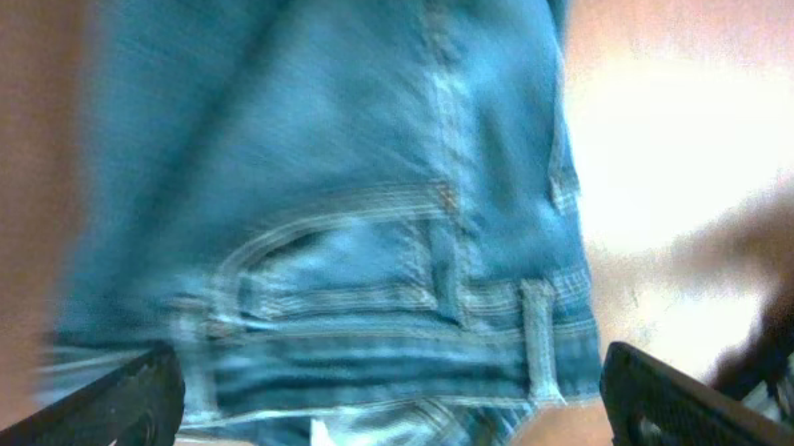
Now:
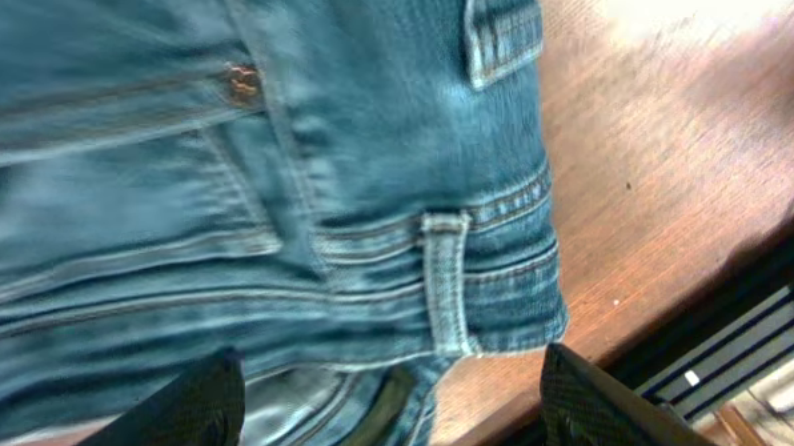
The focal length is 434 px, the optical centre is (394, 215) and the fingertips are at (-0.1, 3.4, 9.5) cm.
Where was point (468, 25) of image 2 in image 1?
[550, 177]
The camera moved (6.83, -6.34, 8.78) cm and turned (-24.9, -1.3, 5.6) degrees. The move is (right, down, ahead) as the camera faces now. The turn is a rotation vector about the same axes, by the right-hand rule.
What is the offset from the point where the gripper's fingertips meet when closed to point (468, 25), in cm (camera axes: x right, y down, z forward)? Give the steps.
Match in image 1: (550, 177)
Lens distortion: small
With the camera's turn undone = (550, 177) rotated by (24.9, 1.3, -5.6) degrees = (572, -55)
Shift in x = 572 - 468 = 104 px
Pixels from centre = 572 - 394 = 178 px
Depth = (focal length · move right - pixels from centre · move ahead) / shift = (434 · 6.83 - 178 · 8.78) / 104 = (2964.22 - 1562.84) / 104 = 1401.38 / 104 = 13.5 cm
Right of the camera = (x - centre x) · depth / focal length = (468 - 394) · 13.5 / 434 = 2.3 cm
Down from the camera = (y - centre y) · depth / focal length = (25 - 215) · 13.5 / 434 = -5.9 cm
From the fingertips = (right, down, depth) - fingertips = (2.3, -5.9, 13.5) - (-0.1, 3.4, 9.5) = (2.4, -9.3, 4.0) cm
Between the fingers? no
